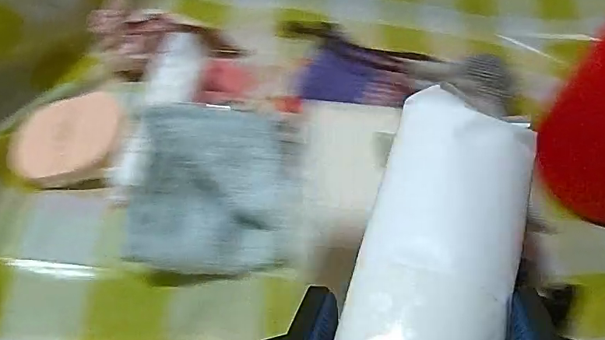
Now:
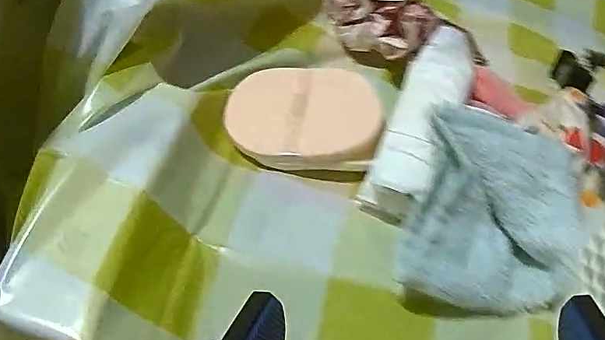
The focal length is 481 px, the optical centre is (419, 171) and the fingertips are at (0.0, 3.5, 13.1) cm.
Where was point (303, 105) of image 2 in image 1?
[66, 130]
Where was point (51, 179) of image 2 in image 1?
out of view
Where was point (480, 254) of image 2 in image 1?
[193, 226]
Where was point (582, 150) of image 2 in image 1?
[297, 114]
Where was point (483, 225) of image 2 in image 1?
[193, 200]
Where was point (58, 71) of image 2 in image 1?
out of view
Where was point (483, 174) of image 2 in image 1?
[182, 157]
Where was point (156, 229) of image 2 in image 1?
out of view
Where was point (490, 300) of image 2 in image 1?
[208, 264]
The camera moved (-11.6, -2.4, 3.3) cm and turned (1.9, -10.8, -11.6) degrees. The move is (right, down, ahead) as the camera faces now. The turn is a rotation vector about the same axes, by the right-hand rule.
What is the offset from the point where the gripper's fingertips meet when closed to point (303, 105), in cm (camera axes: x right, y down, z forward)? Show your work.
In image 1: (66, 130)
Lens distortion: too large to triangulate
Depth by eye ≈ 28.8 cm
Right of the camera ≈ -7.1 cm
Down from the camera ≈ -4.0 cm
From the fingertips = (right, down, depth) - fingertips = (-7.1, -4.0, 28.8) - (0.0, 3.5, 13.1) = (-7.1, -7.5, 15.7) cm
Between the fingers? no
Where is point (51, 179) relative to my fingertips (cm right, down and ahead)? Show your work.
In image 1: out of view, so can't triangulate
Depth by eye ≈ 18.3 cm
Right of the camera ≈ -17.8 cm
Down from the camera ≈ 0.4 cm
From the fingertips = (right, down, depth) - fingertips = (-17.8, 0.4, 18.3) - (0.0, 3.5, 13.1) = (-17.8, -3.1, 5.2) cm
Between the fingers? no
